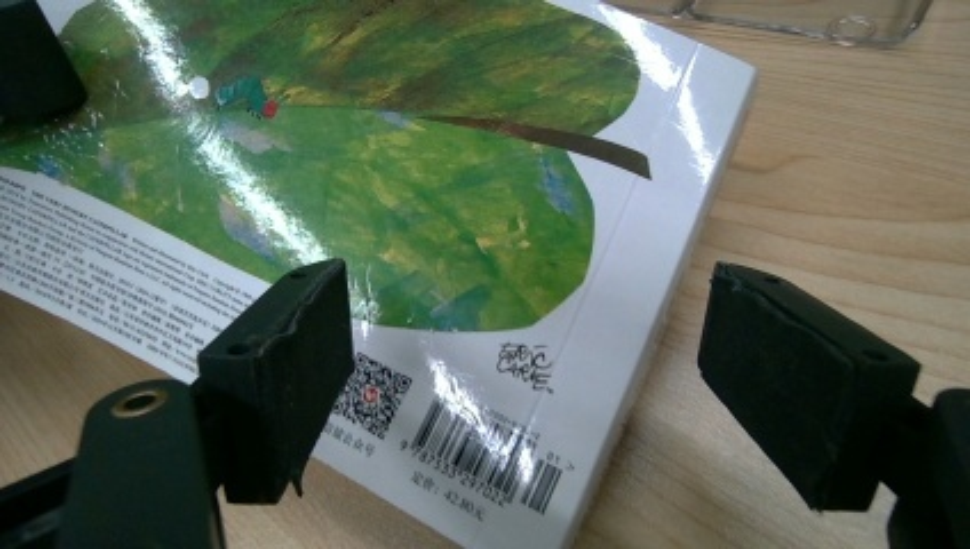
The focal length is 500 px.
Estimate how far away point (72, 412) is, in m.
0.165
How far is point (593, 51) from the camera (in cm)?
12.2
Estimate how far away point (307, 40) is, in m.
0.128
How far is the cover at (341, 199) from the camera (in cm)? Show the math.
Actual size ≈ 15.0 cm
Opposite edges: (90, 101), (659, 323)
Size in pixels = √((659 - 90)² + (323 - 101)²) = 611 px
Distance from the camera = focal length · actual size / size in pixels = 500 · 15.0 / 611 = 12.3 cm
